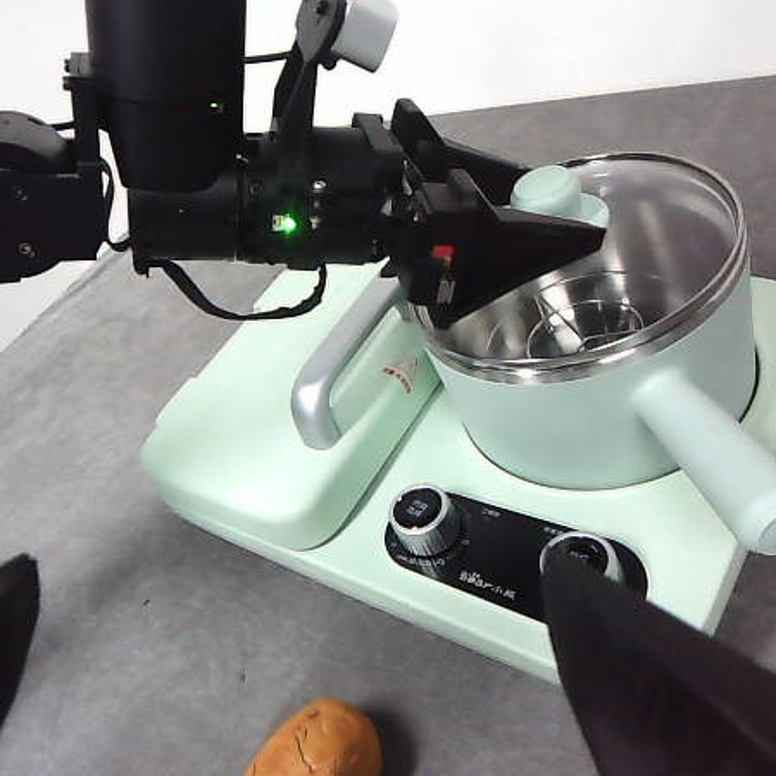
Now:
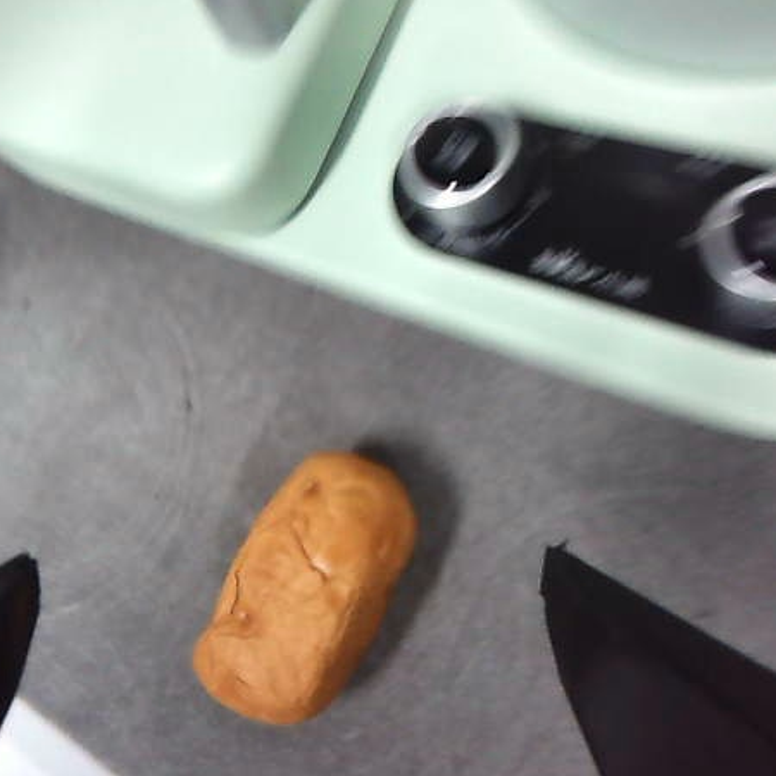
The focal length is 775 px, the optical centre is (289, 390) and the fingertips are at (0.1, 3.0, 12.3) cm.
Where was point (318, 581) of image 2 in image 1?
[306, 771]
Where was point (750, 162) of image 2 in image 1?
[567, 525]
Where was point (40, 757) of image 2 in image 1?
out of view
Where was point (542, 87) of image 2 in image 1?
[471, 483]
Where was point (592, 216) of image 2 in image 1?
[488, 552]
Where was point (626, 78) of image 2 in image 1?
[512, 481]
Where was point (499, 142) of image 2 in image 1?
[440, 503]
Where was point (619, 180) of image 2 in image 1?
[503, 532]
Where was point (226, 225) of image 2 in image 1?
[286, 544]
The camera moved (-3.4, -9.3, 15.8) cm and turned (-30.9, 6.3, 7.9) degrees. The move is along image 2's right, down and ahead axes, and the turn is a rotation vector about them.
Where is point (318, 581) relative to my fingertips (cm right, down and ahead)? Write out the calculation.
In image 1: (306, 771)
Lens distortion: small
Corrected for the turn = (306, 771) rotated by (30.9, -6.3, -7.9) degrees = (241, 327)
Shift in y = 327 - 581 = -254 px
Pixels from centre = 327 - 390 = -63 px
Depth = (focal length × move down - pixels from centre × move ahead) / shift = (775 × (-9.3) - (-63) × 15.8) / (-254) = (-7207.5 - (-995.4)) / (-254) = -6212.1 / (-254) = 24.5 cm
Right of the camera = (x - centre x) × depth / focal length = (318 - 289) × 24.5 / 775 = 0.9 cm
Down from the camera = (y - centre y) × depth / focal length = (581 - 390) × 24.5 / 775 = 6.0 cm
From the fingertips = (right, down, depth) - fingertips = (0.9, 6.0, 24.5) - (0.1, 3.0, 12.3) = (0.8, 3.0, 12.2) cm
If I closed now, would that point be between the fingertips? no
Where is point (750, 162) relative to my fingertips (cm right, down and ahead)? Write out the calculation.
In image 1: (567, 525)
Lens distortion: small
Corrected for the turn = (567, 525) rotated by (30.9, -6.3, -7.9) degrees = (474, 59)
Shift in x = 474 - 750 = -276 px
Pixels from centre = 474 - 289 = 185 px
Depth = (focal length × move right - pixels from centre × move ahead) / shift = (775 × (-3.4) - 185 × 15.8) / (-276) = (-2635 - 2923) / (-276) = -5558 / (-276) = 20.1 cm
Right of the camera = (x - centre x) × depth / focal length = (750 - 289) × 20.1 / 775 = 12.0 cm
Down from the camera = (y - centre y) × depth / focal length = (162 - 390) × 20.1 / 775 = -5.9 cm
From the fingertips = (right, down, depth) - fingertips = (12.0, -5.9, 20.1) - (0.1, 3.0, 12.3) = (11.9, -8.9, 7.8) cm
If I closed now, would that point be between the fingertips? no
